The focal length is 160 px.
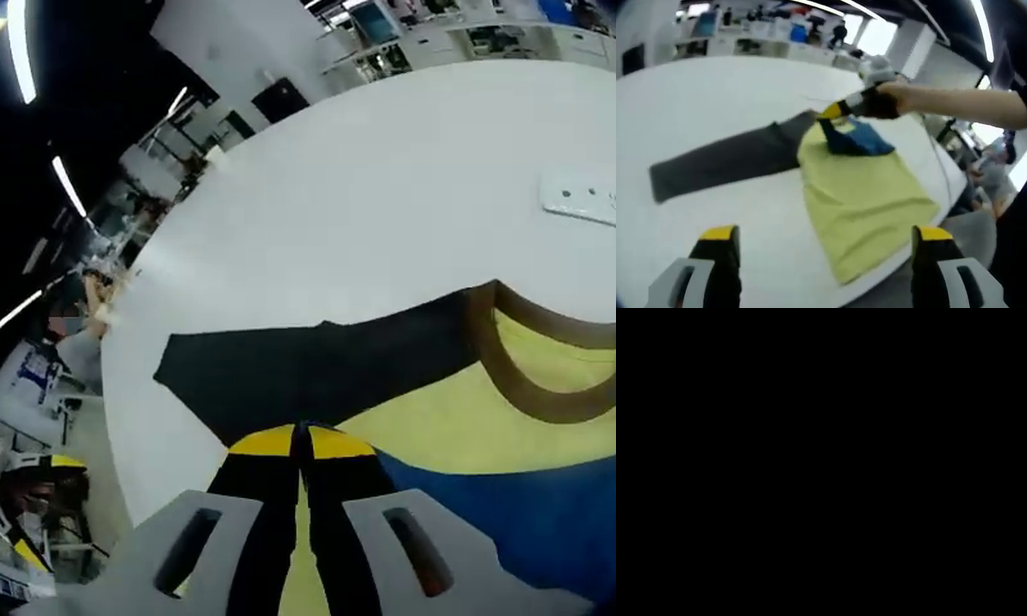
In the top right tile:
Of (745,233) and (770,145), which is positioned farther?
(770,145)

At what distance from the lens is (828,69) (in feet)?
3.40

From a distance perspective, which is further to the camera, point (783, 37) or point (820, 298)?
point (783, 37)

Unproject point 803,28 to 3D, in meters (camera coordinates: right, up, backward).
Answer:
(-0.280, 1.911, -1.904)

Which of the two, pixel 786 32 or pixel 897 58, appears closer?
pixel 786 32

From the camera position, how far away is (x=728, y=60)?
0.68 meters

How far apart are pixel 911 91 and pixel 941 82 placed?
492.9 cm

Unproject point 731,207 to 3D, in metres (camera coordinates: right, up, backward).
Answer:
(-0.141, -0.083, -0.216)

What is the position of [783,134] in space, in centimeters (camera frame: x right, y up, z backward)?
(-9.1, 4.7, -37.6)

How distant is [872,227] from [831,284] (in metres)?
0.13

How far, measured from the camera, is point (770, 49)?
338.6 cm

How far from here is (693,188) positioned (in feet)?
0.68

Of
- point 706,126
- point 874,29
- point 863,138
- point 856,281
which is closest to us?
point 856,281

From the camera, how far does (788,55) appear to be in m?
2.00

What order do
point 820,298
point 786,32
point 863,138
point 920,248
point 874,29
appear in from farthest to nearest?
1. point 874,29
2. point 786,32
3. point 863,138
4. point 820,298
5. point 920,248

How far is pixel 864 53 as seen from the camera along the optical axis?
2868mm

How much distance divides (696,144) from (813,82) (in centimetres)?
59.8

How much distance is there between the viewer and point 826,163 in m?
0.35

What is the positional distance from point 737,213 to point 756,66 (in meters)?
0.75

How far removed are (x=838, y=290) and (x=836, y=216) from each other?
0.13 meters

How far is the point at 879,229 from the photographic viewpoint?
27.0 cm

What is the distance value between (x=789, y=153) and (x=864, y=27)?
610.9cm

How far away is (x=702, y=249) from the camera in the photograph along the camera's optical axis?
5.7 centimetres
